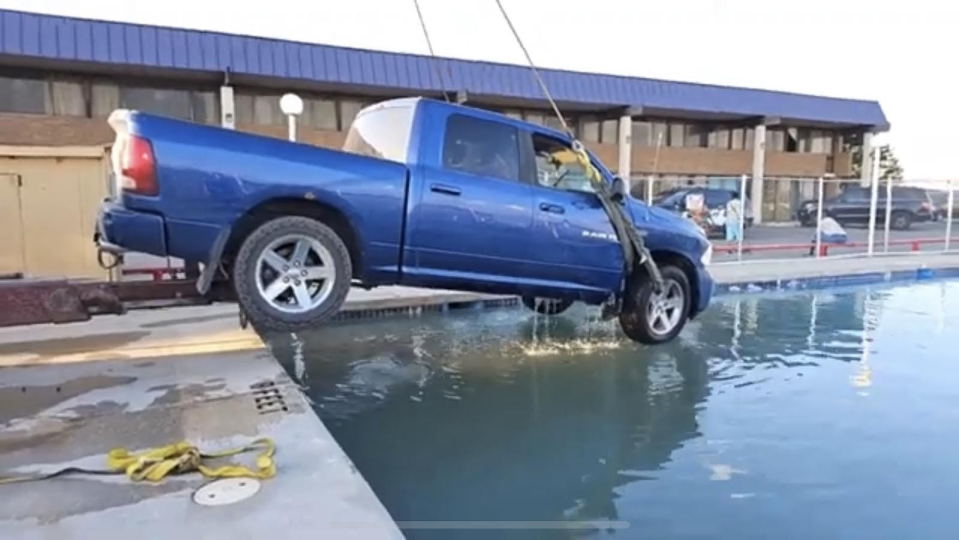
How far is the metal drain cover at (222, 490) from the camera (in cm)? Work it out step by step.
Opposite edges: (192, 495), (260, 488)
Physical size ≈ 28.5 cm
Size in pixels = √((260 - 192)² + (495 - 488)²) = 68 px
Focal length ≈ 690 px
Distance = focal length · physical size / size in pixels = 690 · 28.5 / 68 = 289.2 cm
